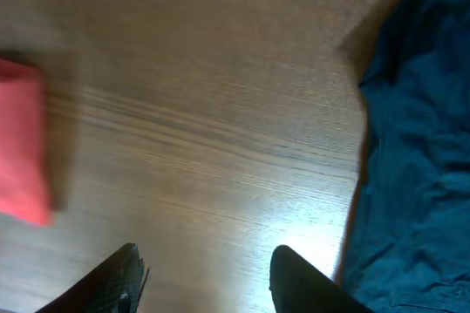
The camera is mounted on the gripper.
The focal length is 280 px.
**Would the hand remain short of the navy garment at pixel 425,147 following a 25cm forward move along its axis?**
no

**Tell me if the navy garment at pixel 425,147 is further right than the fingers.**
yes

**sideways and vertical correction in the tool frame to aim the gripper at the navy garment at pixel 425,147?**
19.7cm to the right, 2.7cm down

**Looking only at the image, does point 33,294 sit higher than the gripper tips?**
no

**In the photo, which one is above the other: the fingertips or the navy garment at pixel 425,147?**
the navy garment at pixel 425,147

